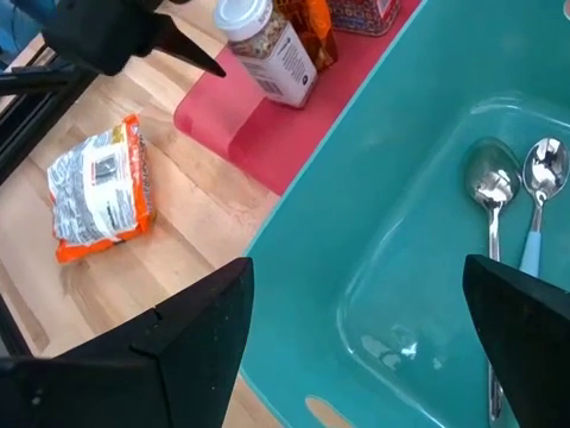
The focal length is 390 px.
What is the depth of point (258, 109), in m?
0.391
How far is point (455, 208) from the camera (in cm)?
29.2
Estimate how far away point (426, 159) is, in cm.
30.6
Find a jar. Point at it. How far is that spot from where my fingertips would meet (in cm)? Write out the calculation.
Where the fingertips would meet: pixel (368, 277), depth: about 10.9 cm
Jar: pixel (265, 45), depth: about 30.6 cm
Forward = object depth - fingertip depth = 30.6 - 10.9 = 19.7 cm
Right of the fingertips: about -6.2 cm
Down from the fingertips: about -15.0 cm
Distance = sqrt(forward^2 + right^2 + down^2) = sqrt(19.7^2 + (-6.2)^2 + (-15.0)^2) = 25.5 cm
